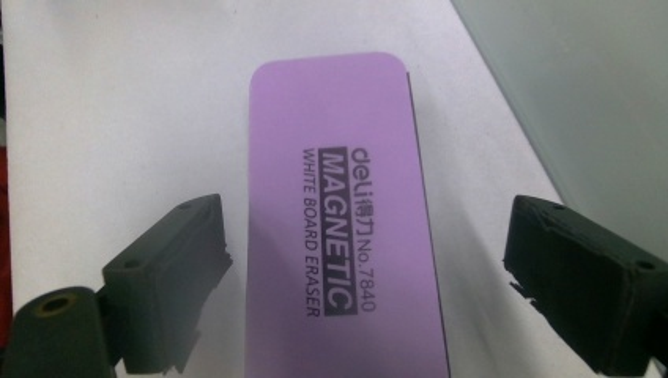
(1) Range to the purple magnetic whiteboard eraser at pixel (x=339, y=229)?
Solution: Maybe 9.3 cm.
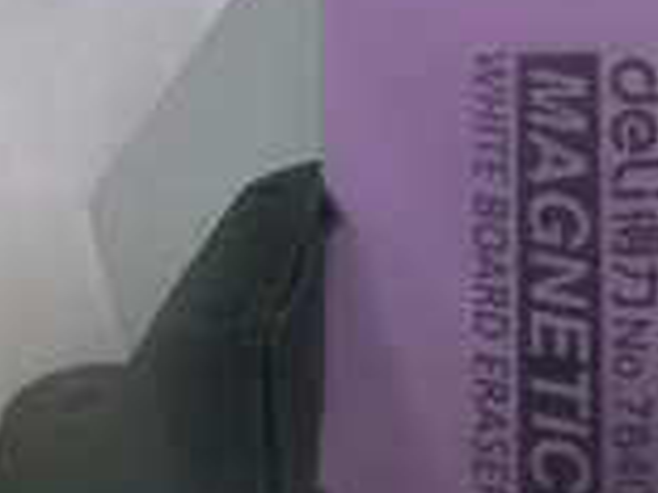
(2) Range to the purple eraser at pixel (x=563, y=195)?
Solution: Maybe 8.7 cm.
